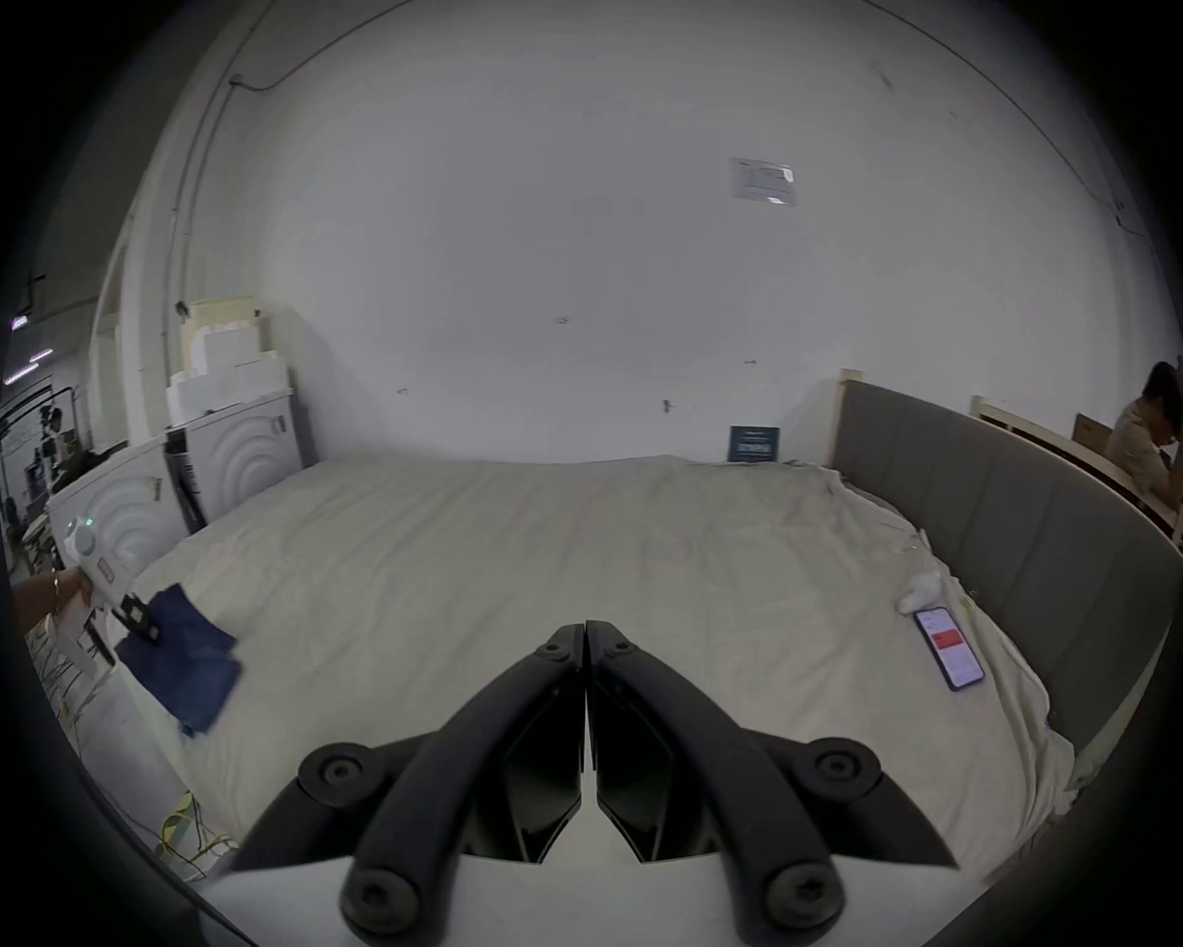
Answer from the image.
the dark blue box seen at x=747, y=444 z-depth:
1112 millimetres.
